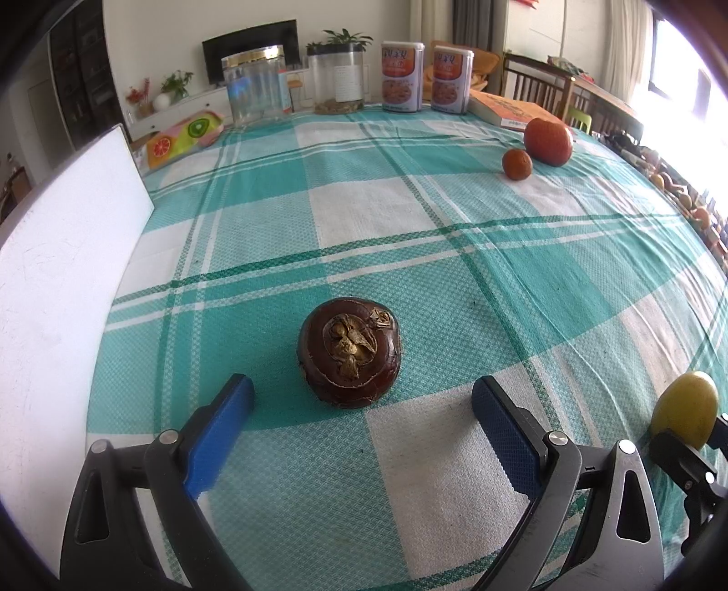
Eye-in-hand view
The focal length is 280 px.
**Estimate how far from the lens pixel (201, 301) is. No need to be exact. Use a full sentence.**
The distance between the lens and pixel (201, 301) is 0.14 meters.

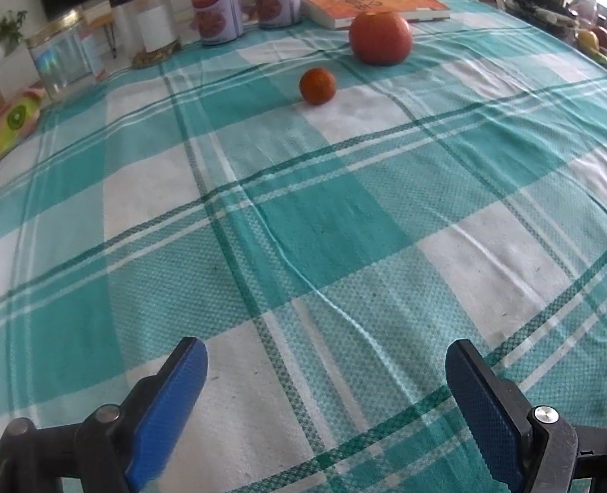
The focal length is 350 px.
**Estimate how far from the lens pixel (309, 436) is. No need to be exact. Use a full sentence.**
The distance between the lens and pixel (309, 436) is 0.14 meters.

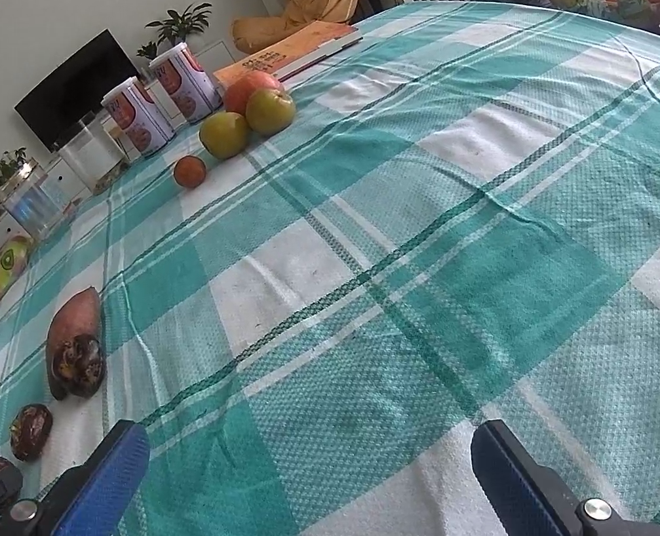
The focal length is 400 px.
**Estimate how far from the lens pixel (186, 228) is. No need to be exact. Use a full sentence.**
The distance between the lens and pixel (186, 228) is 0.32 meters.

